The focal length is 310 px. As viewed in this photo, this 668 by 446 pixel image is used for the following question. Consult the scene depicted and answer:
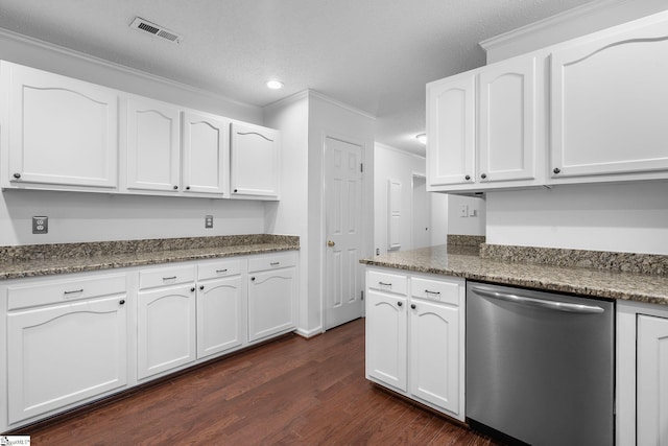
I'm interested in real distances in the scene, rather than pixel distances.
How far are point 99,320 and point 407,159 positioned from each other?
509 centimetres

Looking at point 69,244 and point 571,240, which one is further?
point 69,244

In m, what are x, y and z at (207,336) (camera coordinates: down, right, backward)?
(0.93, -1.03, -2.50)

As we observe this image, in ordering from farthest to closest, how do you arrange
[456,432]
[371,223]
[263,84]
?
[371,223]
[263,84]
[456,432]

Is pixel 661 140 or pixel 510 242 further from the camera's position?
pixel 510 242

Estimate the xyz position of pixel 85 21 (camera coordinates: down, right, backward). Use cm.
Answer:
(-129, -159, -196)

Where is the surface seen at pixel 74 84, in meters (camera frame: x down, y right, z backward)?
(-0.94, -1.75, -2.07)

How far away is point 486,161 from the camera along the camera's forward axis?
1943mm

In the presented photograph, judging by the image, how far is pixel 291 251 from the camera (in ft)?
10.3

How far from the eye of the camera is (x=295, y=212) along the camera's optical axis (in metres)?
3.20

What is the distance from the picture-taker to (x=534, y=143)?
1776 mm

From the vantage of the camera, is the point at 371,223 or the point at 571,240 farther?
the point at 371,223

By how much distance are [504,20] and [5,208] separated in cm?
347

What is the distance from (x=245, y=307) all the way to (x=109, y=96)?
76.6 inches

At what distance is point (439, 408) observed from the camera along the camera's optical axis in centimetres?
182

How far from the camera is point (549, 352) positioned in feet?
4.70

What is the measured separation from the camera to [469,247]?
3.04 metres

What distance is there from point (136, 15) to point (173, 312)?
201 cm

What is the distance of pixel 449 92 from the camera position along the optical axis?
6.81ft

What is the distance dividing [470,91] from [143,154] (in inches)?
95.5

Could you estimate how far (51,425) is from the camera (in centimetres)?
179

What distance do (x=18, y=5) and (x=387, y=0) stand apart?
7.14 ft

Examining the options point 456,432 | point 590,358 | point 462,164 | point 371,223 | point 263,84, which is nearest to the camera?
point 590,358
